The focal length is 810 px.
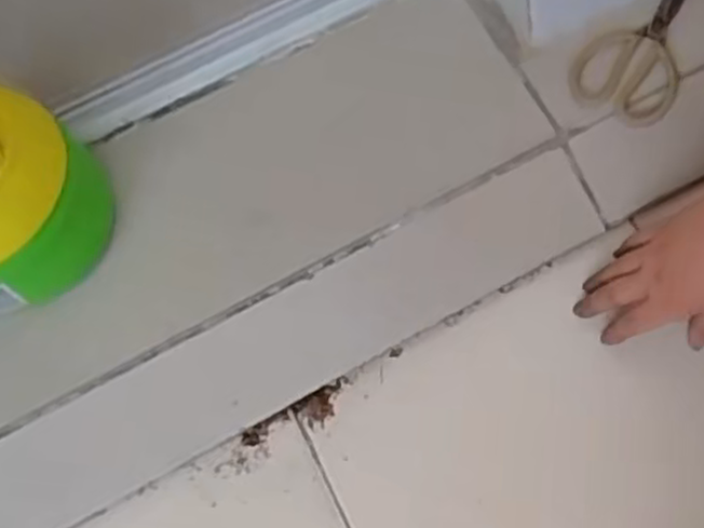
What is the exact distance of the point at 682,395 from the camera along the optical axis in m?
0.585

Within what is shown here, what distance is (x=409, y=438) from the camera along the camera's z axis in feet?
1.998

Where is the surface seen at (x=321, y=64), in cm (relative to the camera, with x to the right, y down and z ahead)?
(-2.1, -16.9, 72.5)

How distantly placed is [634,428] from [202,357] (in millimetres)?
325

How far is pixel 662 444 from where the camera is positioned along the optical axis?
0.574 meters

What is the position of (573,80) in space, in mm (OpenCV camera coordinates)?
(180, -149, 645)

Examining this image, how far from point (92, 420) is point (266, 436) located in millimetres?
119

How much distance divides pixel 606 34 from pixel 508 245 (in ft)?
0.649

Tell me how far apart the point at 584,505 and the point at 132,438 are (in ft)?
1.087

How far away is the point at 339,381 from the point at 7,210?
24.3 cm

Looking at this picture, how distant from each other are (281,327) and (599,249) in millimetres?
252

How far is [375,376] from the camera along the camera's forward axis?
0.628 m

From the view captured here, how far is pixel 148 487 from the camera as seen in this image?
63.1 centimetres

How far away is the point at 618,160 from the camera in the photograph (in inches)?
24.91

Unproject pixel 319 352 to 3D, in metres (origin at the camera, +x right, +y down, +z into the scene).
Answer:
(-0.021, 0.068, 0.630)

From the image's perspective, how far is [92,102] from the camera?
741 millimetres

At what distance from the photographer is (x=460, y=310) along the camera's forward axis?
0.631 meters

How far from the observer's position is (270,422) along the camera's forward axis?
63.1 cm
